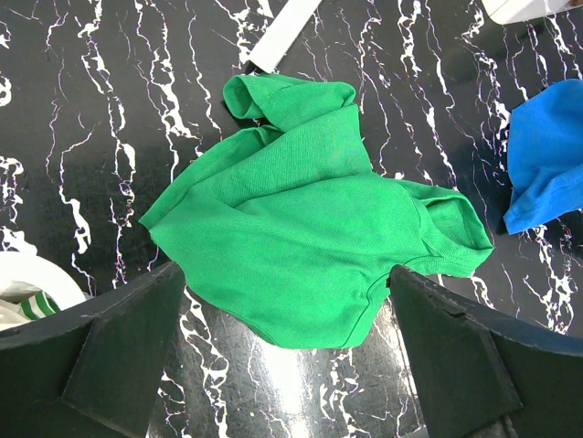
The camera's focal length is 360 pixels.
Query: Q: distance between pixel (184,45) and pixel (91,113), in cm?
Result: 12.4
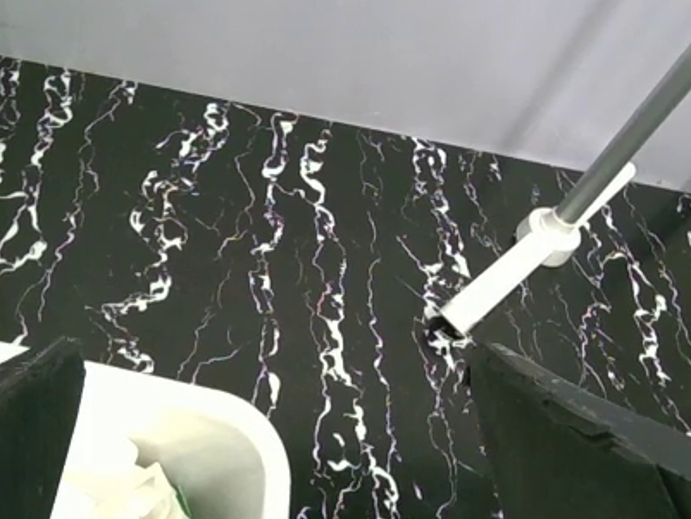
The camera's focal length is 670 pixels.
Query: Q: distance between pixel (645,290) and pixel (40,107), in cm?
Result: 63.9
